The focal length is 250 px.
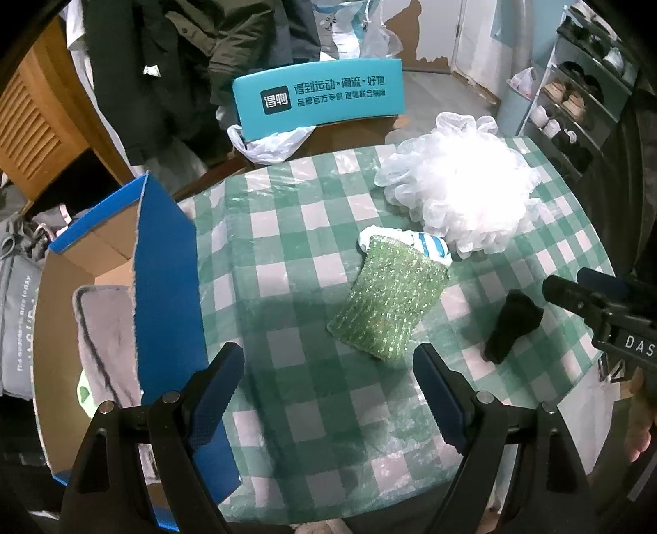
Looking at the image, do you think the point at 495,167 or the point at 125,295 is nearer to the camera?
the point at 495,167

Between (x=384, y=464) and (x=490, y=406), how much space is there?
0.536 ft

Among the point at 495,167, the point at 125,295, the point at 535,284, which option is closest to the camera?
the point at 495,167

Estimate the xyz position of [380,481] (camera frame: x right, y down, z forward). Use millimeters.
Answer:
(46, 178, 162)

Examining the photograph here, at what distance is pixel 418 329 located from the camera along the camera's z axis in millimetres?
236

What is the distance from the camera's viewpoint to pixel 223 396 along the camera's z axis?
85mm

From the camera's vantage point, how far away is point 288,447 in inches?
7.09

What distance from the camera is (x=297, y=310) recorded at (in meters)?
0.24

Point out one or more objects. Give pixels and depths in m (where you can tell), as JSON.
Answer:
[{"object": "white plastic bag", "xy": [267, 141], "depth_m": 0.424}, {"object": "blue-and-white striped sock", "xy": [429, 246], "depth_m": 0.220}, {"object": "shoe rack", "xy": [575, 110]}, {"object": "grey folded cloth", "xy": [106, 340]}, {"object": "green checked tablecloth", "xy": [312, 415], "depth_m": 0.195}, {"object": "glittery green sponge cloth", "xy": [388, 302], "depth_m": 0.221}]

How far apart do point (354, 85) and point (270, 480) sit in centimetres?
60.9

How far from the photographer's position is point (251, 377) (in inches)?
8.12

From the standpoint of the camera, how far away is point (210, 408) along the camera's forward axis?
7.4 centimetres

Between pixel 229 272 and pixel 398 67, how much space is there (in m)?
0.51

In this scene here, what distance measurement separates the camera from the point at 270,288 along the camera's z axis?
0.24 metres

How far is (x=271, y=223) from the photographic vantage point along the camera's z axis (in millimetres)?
275

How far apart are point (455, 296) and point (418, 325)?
0.188 feet

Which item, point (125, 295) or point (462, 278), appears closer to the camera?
point (125, 295)

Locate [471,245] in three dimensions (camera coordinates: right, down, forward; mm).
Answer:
(145, -31, 224)
